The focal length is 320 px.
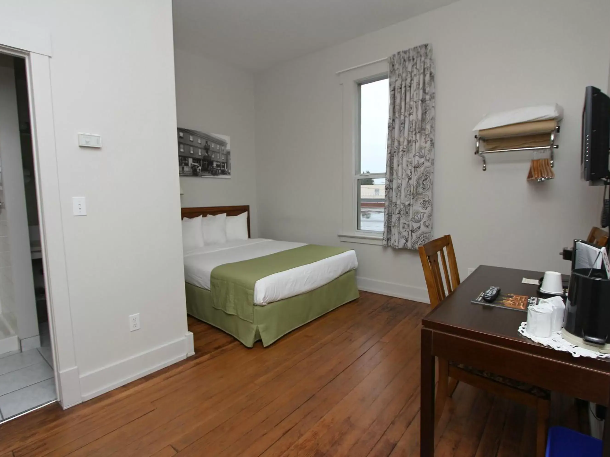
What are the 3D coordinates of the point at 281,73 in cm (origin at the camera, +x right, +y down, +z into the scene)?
(-31, -208, 436)

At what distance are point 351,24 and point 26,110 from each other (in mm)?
3202

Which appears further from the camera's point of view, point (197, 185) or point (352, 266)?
point (197, 185)

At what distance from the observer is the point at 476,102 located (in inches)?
115

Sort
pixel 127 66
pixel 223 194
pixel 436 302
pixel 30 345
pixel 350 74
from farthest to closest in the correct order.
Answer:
pixel 223 194 > pixel 350 74 > pixel 30 345 > pixel 127 66 > pixel 436 302

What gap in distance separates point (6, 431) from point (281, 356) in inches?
60.5

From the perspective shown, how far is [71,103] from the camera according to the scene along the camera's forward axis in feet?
5.94

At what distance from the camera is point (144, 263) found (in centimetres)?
215

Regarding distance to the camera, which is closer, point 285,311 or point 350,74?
point 285,311

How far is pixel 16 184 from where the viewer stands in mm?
2554

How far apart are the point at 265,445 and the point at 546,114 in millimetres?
2877

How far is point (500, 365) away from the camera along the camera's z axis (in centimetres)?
105

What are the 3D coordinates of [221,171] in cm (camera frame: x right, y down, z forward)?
(-111, -76, 432)

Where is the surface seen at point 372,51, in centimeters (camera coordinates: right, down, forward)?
(74, -193, 350)

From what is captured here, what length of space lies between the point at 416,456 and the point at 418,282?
2127mm

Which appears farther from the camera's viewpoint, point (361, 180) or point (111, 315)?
point (361, 180)

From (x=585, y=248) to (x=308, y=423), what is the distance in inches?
58.1

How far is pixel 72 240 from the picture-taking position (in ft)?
6.05

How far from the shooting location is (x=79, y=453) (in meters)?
1.54

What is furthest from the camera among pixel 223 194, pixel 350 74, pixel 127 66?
pixel 223 194

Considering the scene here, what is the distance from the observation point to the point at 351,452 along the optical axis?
149cm

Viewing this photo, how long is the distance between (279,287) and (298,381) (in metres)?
0.74

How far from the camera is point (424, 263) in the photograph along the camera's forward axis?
1533mm
